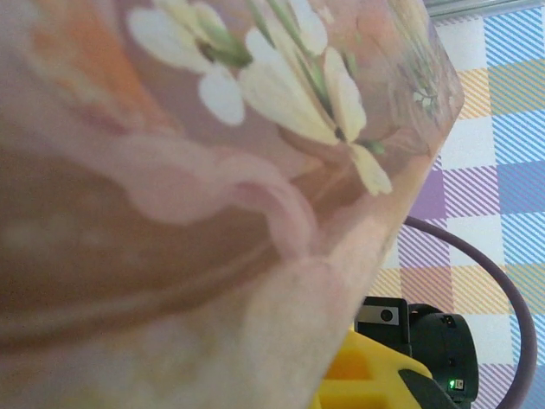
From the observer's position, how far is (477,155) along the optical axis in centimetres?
62.2

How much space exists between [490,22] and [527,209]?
13.59 inches

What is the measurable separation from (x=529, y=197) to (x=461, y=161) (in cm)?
12.8

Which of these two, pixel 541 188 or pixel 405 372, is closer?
pixel 405 372

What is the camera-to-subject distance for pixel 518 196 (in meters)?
0.604

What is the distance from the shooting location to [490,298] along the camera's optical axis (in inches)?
24.04

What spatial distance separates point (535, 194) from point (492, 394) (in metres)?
0.363

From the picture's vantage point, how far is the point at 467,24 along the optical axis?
2.069 ft

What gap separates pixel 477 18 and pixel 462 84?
0.401 feet

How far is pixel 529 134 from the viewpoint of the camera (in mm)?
602

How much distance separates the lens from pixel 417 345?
0.226 metres

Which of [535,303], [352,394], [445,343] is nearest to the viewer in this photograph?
[352,394]

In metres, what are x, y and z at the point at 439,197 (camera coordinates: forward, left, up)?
(0.636, -0.310, 0.013)

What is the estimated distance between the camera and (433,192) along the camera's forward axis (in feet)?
2.093

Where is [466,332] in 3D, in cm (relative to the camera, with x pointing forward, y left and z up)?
(23.1, -13.2, -8.7)

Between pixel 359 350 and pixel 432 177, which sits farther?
pixel 432 177

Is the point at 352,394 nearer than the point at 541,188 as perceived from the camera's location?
Yes

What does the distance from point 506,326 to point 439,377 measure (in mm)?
504

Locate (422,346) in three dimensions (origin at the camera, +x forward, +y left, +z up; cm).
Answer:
(22.5, -10.0, -9.4)

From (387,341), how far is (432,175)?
0.533 meters

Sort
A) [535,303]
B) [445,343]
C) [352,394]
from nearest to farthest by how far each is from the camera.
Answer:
[352,394]
[445,343]
[535,303]

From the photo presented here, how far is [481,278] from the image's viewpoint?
0.615 m

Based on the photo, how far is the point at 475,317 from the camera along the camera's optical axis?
61.6 cm
